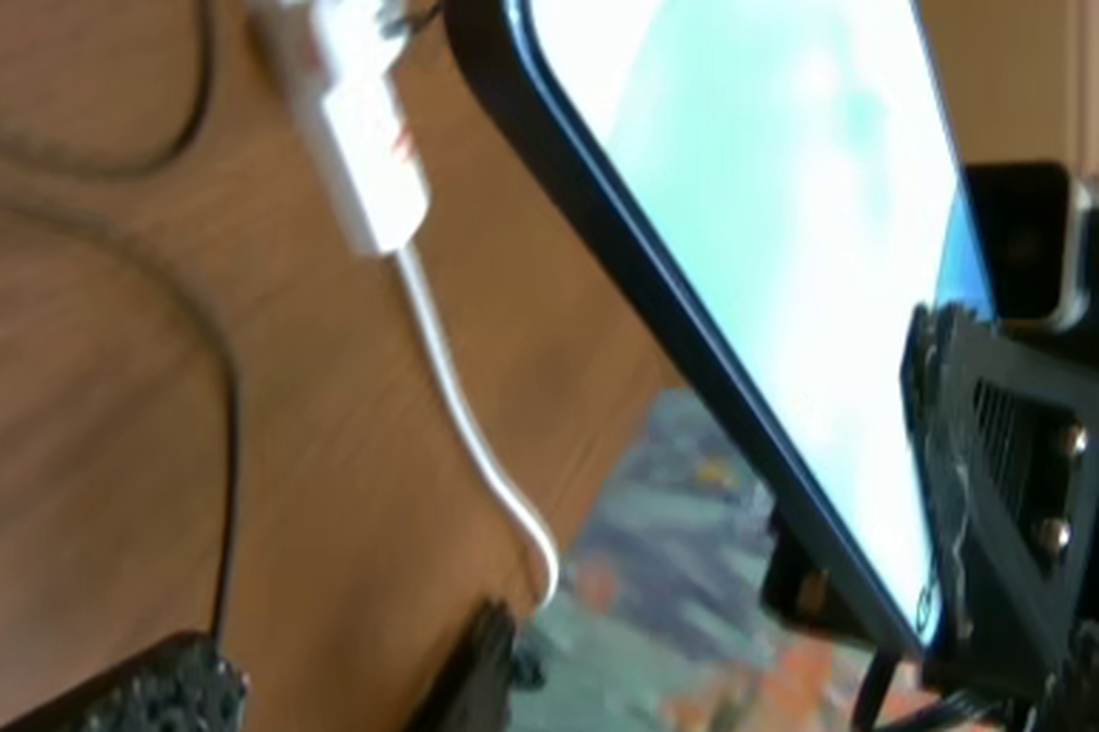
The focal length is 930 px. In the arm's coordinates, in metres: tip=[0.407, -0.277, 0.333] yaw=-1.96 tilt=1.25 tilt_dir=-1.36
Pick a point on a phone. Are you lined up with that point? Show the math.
Phone: at (684, 27)
Going straight down, the gripper lands: left of the picture
Error right in the picture ≈ -0.010 m (measured in the arm's xy plane; from this camera angle, the point appears right of the landing spot)
Error up in the picture ≈ 0.065 m
Picture right, in the arm's axes = (cos(yaw), sin(yaw)) = (cos(-1.96), sin(-1.96)) = (-0.379, -0.925)
Picture up, in the arm's axes = (-sin(yaw), cos(yaw)) = (0.925, -0.379)
Move = error right · picture right + error up · picture up = -0.010 · (-0.379, -0.925) + 0.065 · (0.925, -0.379) = (0.064, -0.015) m
New position = tip + move = (0.407, -0.277) + (0.064, -0.015) = (0.471, -0.292) m
Length of the move = √(0.064² + (-0.015)²) = 0.066 m
Lined up (within 0.02 m)? 0.066 ≥ 0.02, so no
